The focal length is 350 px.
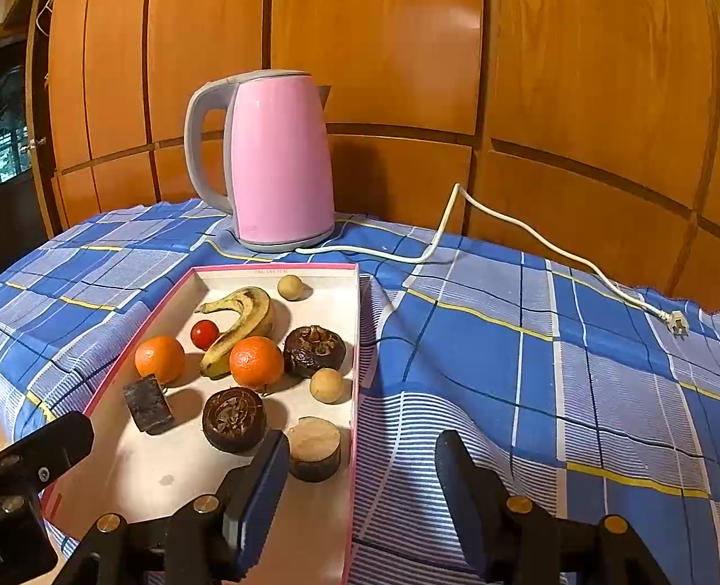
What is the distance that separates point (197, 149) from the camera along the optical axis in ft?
1.276

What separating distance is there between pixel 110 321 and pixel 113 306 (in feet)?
0.112

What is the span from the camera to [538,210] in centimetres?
48.0

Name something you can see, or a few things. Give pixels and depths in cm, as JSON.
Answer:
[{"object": "pink electric kettle", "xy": [274, 161], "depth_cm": 39.7}, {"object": "pink-rimmed white box", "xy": [184, 475], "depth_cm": 17.1}, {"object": "cherry tomato", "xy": [204, 334], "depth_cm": 26.6}, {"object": "banana", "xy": [242, 317], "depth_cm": 27.3}]

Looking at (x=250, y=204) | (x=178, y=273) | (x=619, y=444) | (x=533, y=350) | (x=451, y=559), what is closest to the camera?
(x=451, y=559)

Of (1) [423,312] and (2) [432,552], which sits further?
(1) [423,312]

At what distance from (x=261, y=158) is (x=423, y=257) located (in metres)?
0.237

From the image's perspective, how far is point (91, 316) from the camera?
334 millimetres

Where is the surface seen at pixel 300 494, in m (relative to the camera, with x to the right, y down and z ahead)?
(-0.034, 0.112, 0.168)

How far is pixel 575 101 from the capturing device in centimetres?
37.7

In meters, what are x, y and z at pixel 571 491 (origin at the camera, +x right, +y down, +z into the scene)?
(0.142, 0.126, 0.168)

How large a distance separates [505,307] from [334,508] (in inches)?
11.23

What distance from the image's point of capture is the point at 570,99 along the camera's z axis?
378mm

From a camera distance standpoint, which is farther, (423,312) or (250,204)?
(250,204)

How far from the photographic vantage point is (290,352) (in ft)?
0.804

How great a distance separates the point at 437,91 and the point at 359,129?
0.146 m

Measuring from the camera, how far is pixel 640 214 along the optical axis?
40.2 centimetres

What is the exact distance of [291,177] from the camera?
413 mm
